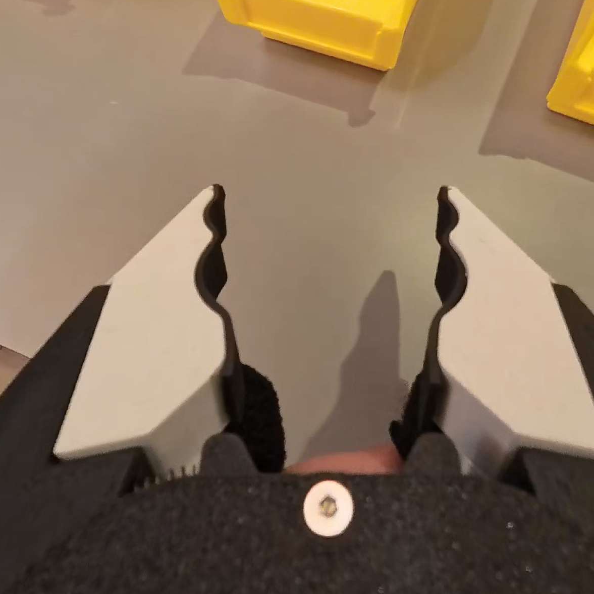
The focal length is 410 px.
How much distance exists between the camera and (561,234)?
0.187 meters

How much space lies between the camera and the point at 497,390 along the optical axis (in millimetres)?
68

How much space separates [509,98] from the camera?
0.667 feet

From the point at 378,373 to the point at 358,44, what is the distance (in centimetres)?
15.8

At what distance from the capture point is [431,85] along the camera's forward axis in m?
0.210

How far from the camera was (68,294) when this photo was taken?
8.33 inches

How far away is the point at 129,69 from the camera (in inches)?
9.22

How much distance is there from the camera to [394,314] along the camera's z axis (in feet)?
0.626

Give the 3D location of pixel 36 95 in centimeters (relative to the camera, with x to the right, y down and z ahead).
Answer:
(-15.1, -11.9, 23.7)

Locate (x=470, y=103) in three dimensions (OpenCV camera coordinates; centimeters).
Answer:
(9.8, -10.8, 20.5)

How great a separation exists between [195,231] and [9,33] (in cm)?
25.5

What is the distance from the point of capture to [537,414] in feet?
0.212

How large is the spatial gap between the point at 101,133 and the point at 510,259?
8.89 inches

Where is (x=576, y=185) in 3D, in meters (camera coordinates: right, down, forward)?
(0.145, -0.057, 0.190)

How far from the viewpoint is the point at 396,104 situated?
0.211 m

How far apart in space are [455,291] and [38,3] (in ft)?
1.043

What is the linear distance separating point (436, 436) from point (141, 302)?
0.062 m
